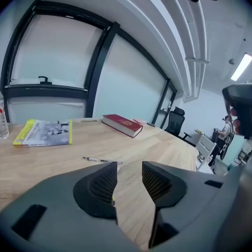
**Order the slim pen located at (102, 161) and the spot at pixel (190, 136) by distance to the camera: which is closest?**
the slim pen located at (102, 161)

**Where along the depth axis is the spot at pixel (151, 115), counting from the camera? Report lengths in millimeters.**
1889 mm

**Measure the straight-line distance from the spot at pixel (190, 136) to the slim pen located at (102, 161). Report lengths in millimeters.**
1989 mm

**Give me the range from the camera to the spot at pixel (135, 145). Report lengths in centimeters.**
38.8 cm

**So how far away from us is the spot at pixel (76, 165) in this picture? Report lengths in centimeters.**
19.5 cm

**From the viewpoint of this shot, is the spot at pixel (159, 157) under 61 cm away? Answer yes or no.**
yes

